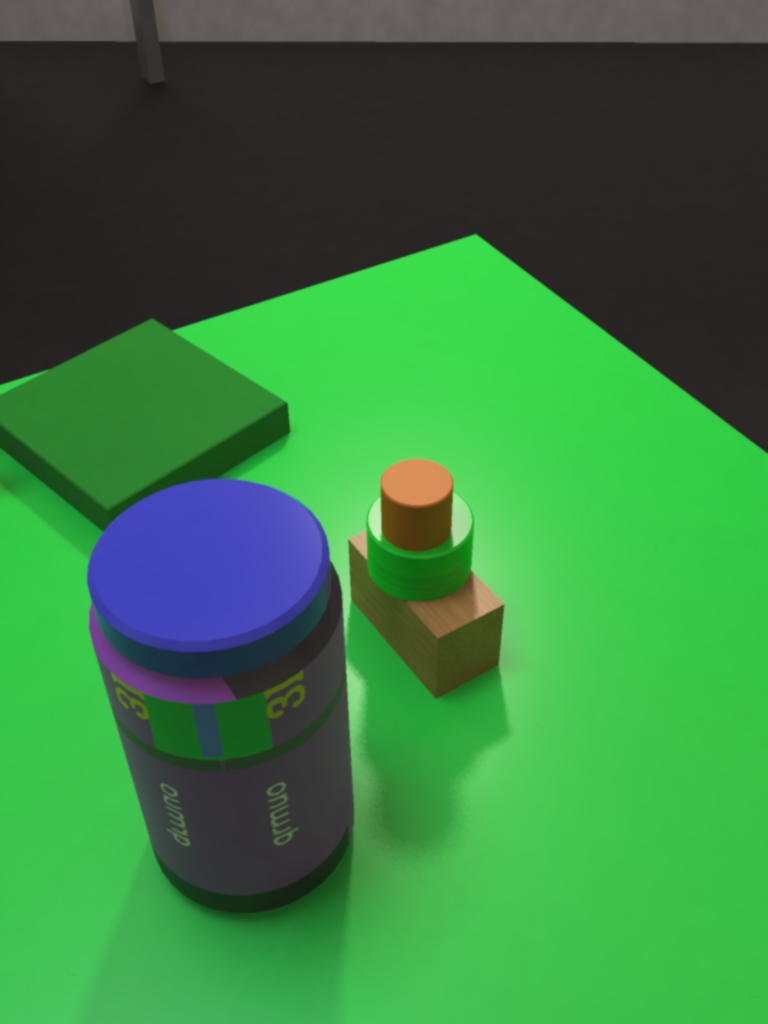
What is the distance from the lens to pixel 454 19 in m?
3.06

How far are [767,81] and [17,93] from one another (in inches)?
76.74

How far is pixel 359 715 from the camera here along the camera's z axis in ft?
1.46

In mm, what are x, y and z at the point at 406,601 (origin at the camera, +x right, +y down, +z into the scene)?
(9, 35, 438)

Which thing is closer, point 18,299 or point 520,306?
point 520,306

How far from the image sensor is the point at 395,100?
110.67 inches

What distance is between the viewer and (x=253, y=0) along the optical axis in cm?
304.3

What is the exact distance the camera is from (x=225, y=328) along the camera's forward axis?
64.9 centimetres

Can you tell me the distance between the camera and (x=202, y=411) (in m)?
0.56

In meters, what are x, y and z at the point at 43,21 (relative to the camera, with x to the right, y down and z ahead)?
(-0.956, -1.377, 3.102)

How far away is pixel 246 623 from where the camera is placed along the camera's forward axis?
11.49 inches

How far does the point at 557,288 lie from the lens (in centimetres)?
215.0

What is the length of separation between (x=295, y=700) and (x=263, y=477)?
0.829 feet

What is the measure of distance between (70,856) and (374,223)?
2084mm

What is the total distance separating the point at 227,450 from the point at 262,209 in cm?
196.3

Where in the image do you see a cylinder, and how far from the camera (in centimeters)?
[416, 504], 40.5 centimeters

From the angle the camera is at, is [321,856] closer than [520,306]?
Yes

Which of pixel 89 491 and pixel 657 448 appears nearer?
pixel 89 491

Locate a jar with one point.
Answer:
[228,688]
